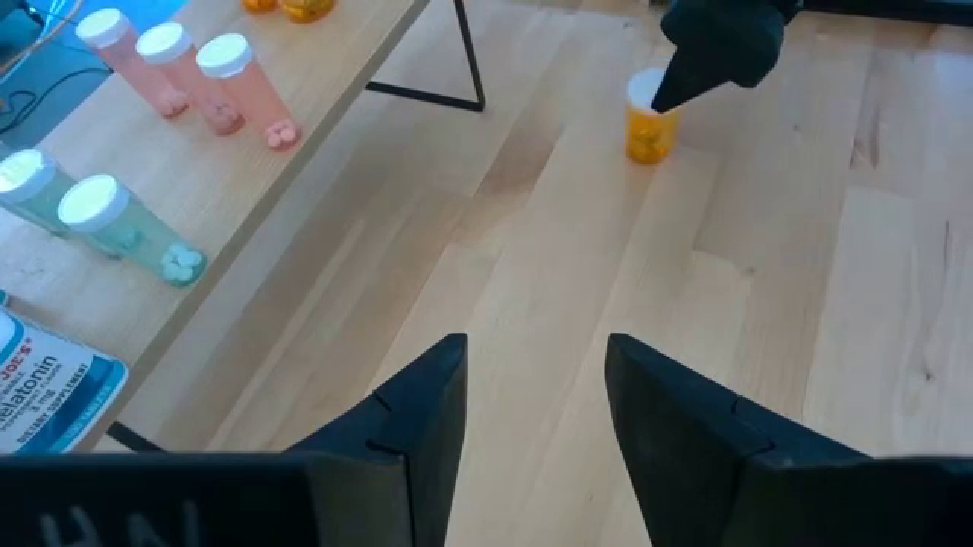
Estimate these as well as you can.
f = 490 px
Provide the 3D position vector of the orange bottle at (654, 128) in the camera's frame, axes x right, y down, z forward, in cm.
(12.9, -11.8, 38.7)
